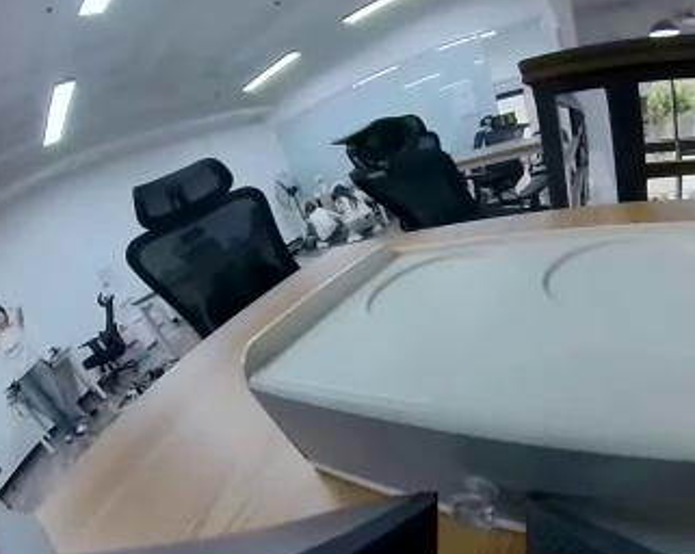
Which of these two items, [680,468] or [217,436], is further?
[217,436]

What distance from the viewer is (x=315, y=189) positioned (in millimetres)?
6063

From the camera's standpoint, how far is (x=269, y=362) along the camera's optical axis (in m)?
0.18

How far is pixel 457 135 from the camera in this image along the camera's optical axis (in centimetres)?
449.7

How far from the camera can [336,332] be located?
176mm

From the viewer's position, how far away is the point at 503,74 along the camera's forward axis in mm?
4000

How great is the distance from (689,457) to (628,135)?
666mm

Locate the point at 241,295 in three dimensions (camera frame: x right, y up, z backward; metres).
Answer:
(-0.372, -0.058, -1.206)

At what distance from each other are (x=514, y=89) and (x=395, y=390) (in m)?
5.19

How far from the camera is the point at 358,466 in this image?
145mm

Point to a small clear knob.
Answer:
[475,505]

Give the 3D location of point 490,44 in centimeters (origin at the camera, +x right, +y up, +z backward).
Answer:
(169.5, 339.2, -396.1)

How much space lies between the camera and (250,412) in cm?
29.5

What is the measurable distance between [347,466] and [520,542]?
93 millimetres

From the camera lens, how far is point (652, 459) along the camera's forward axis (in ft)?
0.14

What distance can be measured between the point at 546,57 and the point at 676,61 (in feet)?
0.77

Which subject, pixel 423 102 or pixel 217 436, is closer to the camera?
pixel 217 436
